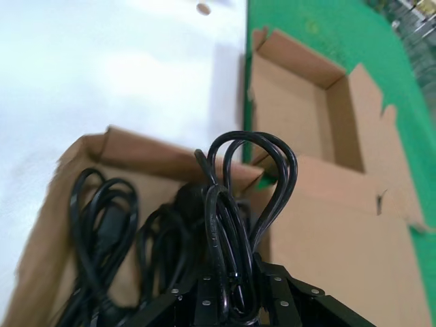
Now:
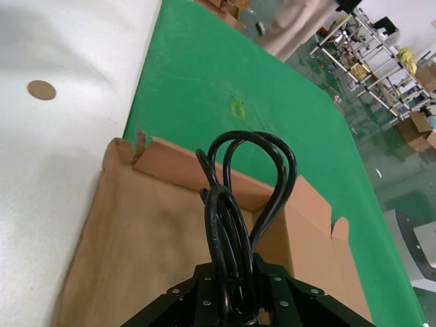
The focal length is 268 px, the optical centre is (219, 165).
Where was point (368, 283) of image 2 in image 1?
[409, 151]
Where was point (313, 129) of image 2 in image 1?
[369, 46]
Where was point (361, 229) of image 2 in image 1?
[407, 120]
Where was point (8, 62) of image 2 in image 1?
out of view
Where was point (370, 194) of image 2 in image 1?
[419, 99]
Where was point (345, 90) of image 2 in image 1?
[408, 31]
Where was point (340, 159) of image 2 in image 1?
[393, 71]
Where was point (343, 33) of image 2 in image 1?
out of view
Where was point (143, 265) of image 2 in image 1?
[270, 100]
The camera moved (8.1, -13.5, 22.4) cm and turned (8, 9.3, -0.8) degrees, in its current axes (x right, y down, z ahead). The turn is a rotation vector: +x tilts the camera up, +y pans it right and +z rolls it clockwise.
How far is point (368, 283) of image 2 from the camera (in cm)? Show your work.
In image 1: (409, 151)
Lens distortion: small
Corrected for the turn = (409, 151) rotated by (-8, -9.3, 0.8) degrees = (350, 190)
Shift in y = 190 − 283 = -93 px
Pixels from centre = 190 − 165 = 25 px
Depth = (focal length × move down − pixels from centre × move ahead) / shift = (268 × (-13.5) − 25 × 22.4) / (-93) = (-3618 − 560) / (-93) = -4178 / (-93) = 44.9 cm
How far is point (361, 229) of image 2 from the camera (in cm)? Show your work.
In image 1: (407, 120)
Lens distortion: small
Corrected for the turn = (407, 120) rotated by (-8, -9.3, 0.8) degrees = (347, 162)
Shift in y = 162 − 229 = -67 px
Pixels from centre = 162 − 165 = -3 px
Depth = (focal length × move down − pixels from centre × move ahead) / shift = (268 × (-13.5) − (-3) × 22.4) / (-67) = (-3618 − (-67.2)) / (-67) = -3550.8 / (-67) = 53.0 cm
